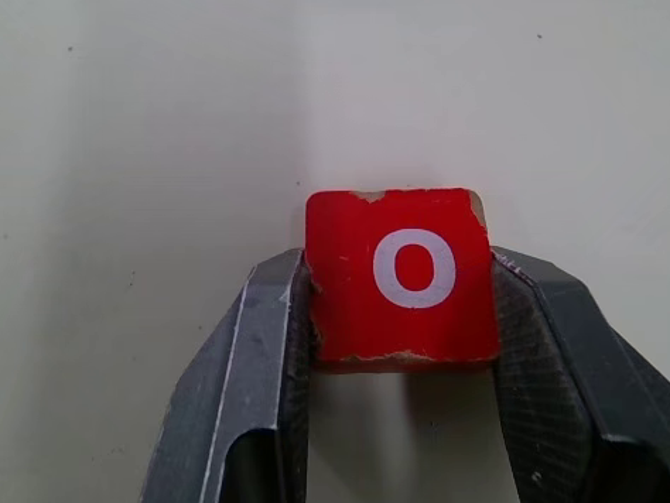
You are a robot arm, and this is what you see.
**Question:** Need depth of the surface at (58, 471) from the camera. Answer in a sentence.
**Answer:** It's about 0.095 m away.

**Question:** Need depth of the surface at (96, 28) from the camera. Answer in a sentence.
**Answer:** It's about 0.128 m away.

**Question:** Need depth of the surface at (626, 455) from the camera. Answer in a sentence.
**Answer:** It's about 0.062 m away.

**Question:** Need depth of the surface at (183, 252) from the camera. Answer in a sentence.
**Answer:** It's about 0.111 m away.

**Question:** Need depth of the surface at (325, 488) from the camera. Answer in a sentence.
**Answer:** It's about 0.096 m away.

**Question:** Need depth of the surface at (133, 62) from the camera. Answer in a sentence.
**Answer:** It's about 0.126 m away.

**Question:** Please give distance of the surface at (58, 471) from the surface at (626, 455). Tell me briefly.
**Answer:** Just about 0.087 m.

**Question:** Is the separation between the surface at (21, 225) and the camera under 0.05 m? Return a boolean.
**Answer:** false

